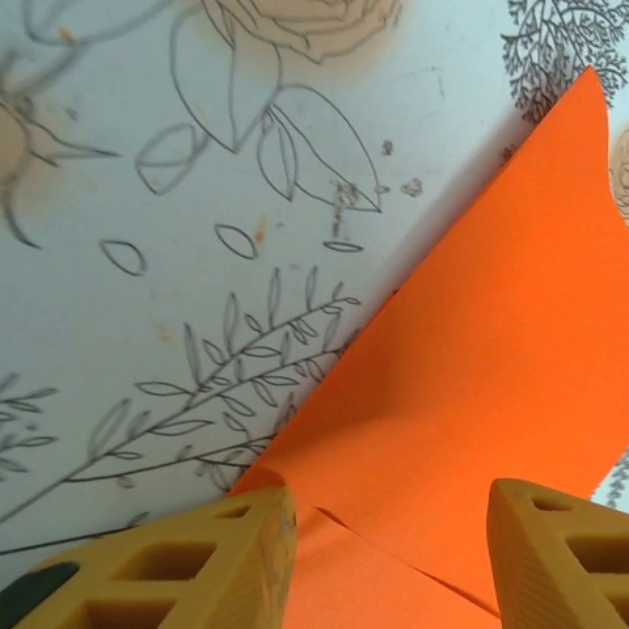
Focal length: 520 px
### Determine how far the end effector tips are from the orange paper at pixel <533, 341>. In m, please. Use a full sentence.
The separation between the fingertips and the orange paper at pixel <533, 341> measures 0.055 m.

